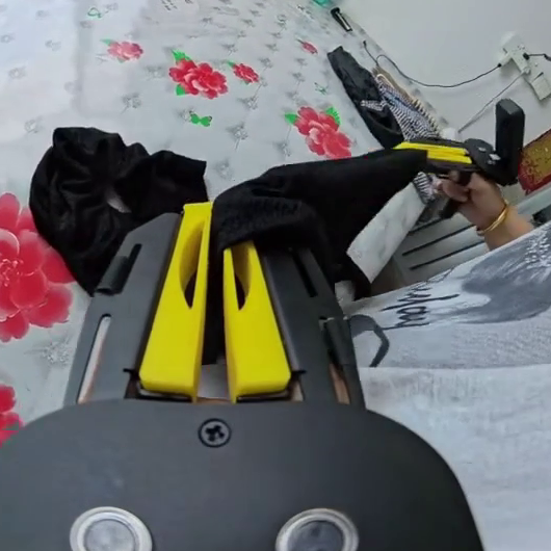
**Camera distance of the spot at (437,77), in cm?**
about 110.9 centimetres

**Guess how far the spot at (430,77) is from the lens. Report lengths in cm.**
about 112.8 centimetres

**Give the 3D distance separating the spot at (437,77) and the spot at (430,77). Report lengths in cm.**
about 3.3 centimetres

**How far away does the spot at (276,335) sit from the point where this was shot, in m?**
about 0.079 metres

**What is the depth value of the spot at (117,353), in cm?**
about 6.6 centimetres

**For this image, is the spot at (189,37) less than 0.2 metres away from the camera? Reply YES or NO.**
NO

